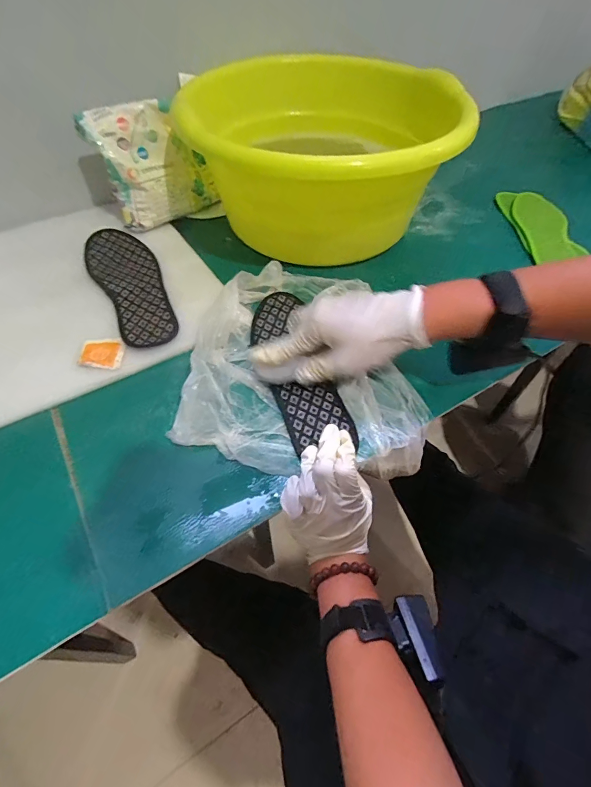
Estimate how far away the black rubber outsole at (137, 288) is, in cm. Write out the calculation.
Opposite edges: (102, 229), (162, 345)
Actual size: about 17.4 cm
Size in pixels = sqrt((162 - 102)^2 + (345 - 229)^2) = 131 px
Focal length: about 380 px
Distance from the camera = focal length * actual size / size in pixels = 380 * 17.4 / 131 = 50.5 cm
